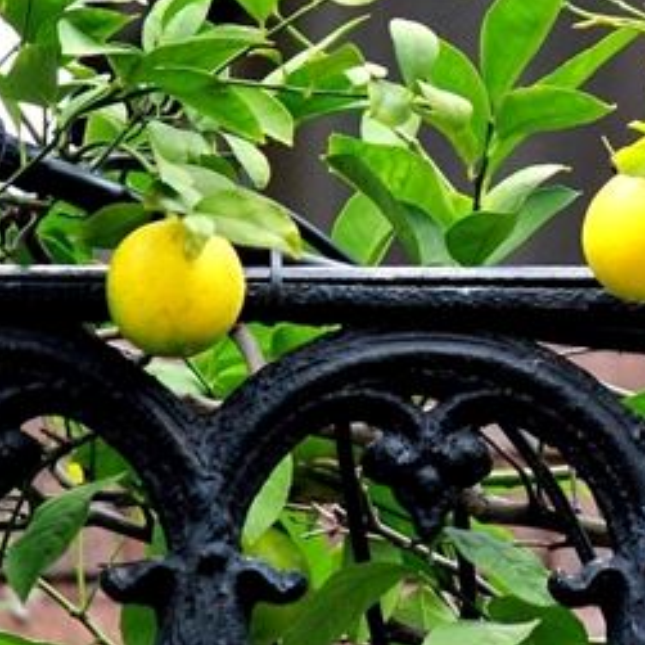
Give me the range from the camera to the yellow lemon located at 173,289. Approximately 8 ft
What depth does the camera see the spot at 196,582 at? Approximately 8 ft
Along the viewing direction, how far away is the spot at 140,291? Approximately 8 ft
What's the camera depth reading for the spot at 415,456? Approximately 8 ft
